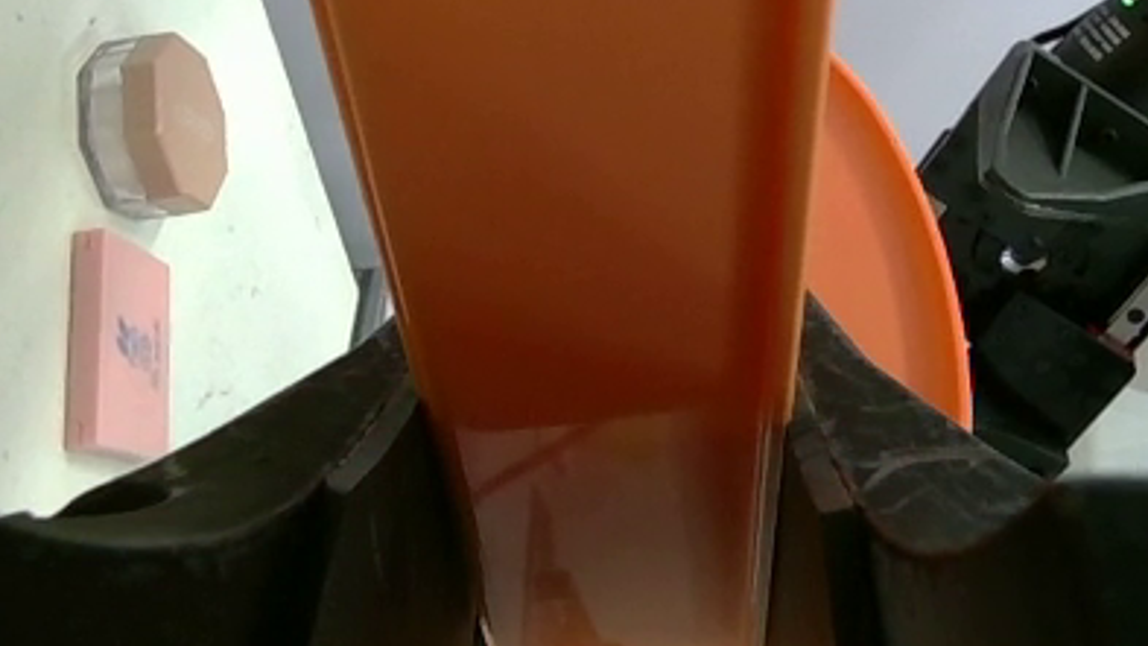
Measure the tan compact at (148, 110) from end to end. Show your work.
True size ≈ 6.7 cm
Opposite edges: (137, 35), (165, 218)
Apparent size = √((165 - 137)² + (218 - 35)²) = 185 px
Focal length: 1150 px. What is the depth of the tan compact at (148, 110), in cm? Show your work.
Depth = focal length · true size / apparent size = 1150 · 6.7 / 185 = 41.6 cm
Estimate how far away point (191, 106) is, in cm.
43.1
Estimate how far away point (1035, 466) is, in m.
0.40
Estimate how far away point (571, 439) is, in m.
0.10
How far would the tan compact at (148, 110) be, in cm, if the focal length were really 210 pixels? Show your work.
Depth = focal length · true size / apparent size = 210 · 6.7 / 185 = 7.6 cm
